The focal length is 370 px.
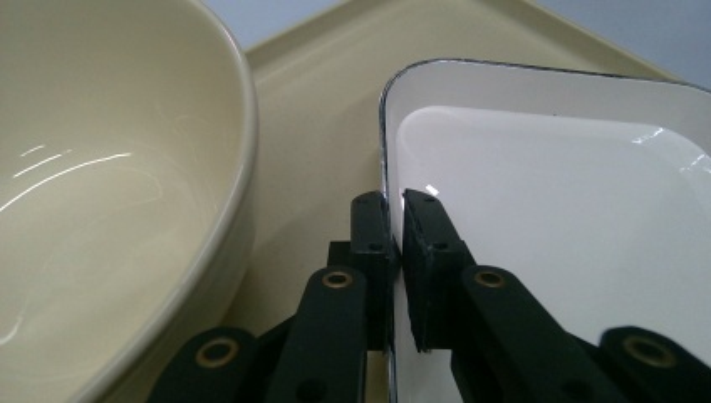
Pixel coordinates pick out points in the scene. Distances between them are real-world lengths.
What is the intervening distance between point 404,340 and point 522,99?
0.361 ft

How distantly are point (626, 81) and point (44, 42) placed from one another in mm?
196

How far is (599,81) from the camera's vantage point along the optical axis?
0.455 ft

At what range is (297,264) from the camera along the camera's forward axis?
0.122 metres

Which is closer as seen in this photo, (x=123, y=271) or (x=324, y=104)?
(x=123, y=271)

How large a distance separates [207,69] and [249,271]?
63mm

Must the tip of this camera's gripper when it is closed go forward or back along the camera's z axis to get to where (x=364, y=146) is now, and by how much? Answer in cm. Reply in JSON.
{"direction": "forward", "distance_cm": 3.5}

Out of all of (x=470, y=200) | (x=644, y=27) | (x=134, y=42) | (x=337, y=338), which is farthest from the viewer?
(x=644, y=27)

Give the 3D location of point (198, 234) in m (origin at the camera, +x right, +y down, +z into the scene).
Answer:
(-0.055, 0.011, 0.126)

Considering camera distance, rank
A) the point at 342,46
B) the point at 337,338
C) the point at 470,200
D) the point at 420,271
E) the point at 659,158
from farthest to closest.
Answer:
1. the point at 342,46
2. the point at 659,158
3. the point at 470,200
4. the point at 420,271
5. the point at 337,338

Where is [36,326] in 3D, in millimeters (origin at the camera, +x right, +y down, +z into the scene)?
(-96, 37, 108)

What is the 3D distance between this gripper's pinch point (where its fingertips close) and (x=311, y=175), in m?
0.042

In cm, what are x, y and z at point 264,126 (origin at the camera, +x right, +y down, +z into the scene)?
(-3.8, -3.1, 15.2)

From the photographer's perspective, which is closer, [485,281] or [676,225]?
[485,281]

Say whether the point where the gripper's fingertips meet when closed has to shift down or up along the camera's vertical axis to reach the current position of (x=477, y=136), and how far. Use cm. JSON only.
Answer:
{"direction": "up", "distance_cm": 3.3}

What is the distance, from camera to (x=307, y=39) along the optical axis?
0.573 feet

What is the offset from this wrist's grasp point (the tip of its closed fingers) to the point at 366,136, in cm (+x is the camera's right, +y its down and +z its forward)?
(-0.5, -3.4, 3.8)

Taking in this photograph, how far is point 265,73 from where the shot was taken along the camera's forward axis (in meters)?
0.166

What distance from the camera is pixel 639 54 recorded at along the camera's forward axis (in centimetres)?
18.7

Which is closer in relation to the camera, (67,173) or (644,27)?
(67,173)

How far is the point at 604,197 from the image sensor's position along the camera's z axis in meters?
0.130

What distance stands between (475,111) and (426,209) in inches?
3.14

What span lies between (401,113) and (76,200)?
123 mm

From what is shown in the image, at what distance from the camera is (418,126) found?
0.143 m

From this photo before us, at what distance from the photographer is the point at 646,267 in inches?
4.32

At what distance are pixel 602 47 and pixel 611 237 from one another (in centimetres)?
10.8

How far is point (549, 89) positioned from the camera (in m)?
0.141
